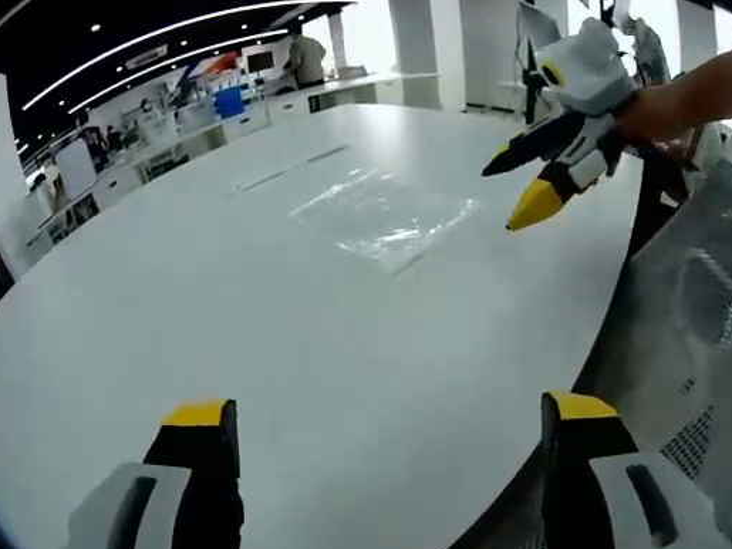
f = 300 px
[request] How far back from the lens is the big white table at (208, 305)?
Options: 58 cm | 15 cm | 30 cm | 8 cm
[reply] 30 cm
[request] is the point at (194, 364) nearer to camera compared to the point at (579, 77)
Options: Yes | No
[reply] No
[request] Roughly how far is the big white table at (208, 305) from the point at (400, 302) in the actual scene?
Options: 20 cm | 5 cm | 11 cm | 3 cm
[reply] 20 cm
[request] Please compute the straight-line distance between the point at (394, 371) and the point at (579, 77).
Options: 6 cm | 26 cm | 16 cm | 10 cm
[reply] 26 cm
[request] Guess how far the point at (400, 302) is from the lens.
Options: 5 cm | 26 cm | 15 cm | 8 cm
[reply] 26 cm
[request] Based on this photo, what's the distance between the point at (194, 364) and the point at (502, 297)?
Options: 17 cm | 28 cm
[reply] 28 cm
[request] Give me the depth of the point at (394, 371).
Options: 11 cm | 21 cm
[reply] 21 cm
[request] Distance of the point at (343, 53) relative to the point at (434, 214)?
Options: 120 cm | 1154 cm | 255 cm | 542 cm
[reply] 542 cm
